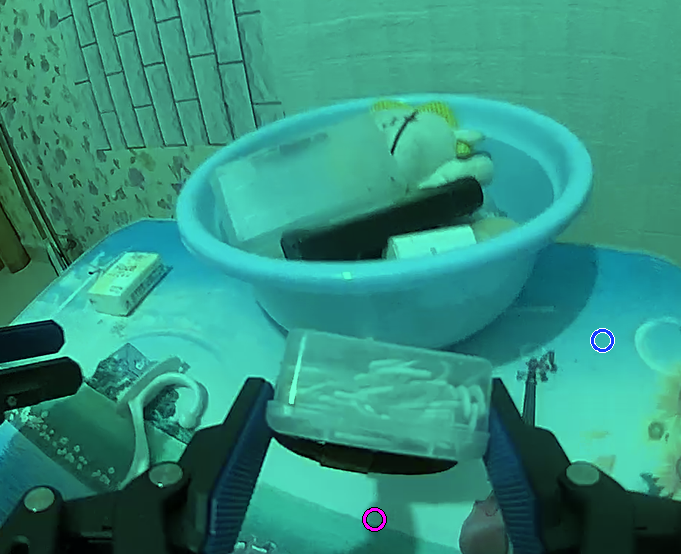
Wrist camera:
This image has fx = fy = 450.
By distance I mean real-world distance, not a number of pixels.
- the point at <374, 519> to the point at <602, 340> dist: 17 cm
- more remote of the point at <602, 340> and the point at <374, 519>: the point at <602, 340>
